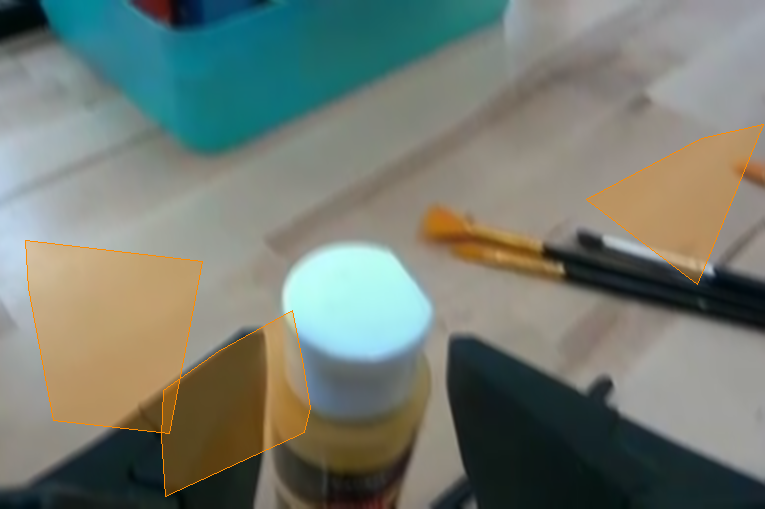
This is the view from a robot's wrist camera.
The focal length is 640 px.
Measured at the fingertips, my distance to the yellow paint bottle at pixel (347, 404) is 0.020 m.
